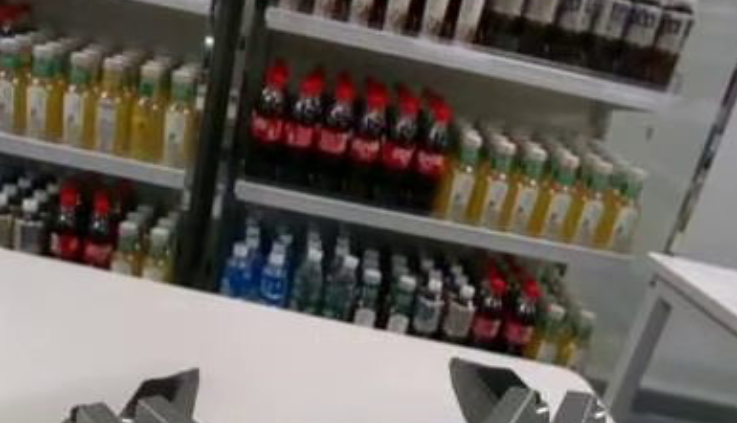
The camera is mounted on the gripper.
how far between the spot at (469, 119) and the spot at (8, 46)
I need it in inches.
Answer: ~42 inches
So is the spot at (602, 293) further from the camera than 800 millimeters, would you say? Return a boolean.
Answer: True
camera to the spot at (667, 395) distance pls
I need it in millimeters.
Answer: I'd estimate 2294 millimeters.
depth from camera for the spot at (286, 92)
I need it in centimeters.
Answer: Approximately 132 centimeters.
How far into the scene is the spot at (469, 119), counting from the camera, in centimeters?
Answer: Estimated at 164 centimeters.
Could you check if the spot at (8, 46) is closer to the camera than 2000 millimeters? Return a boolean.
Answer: True
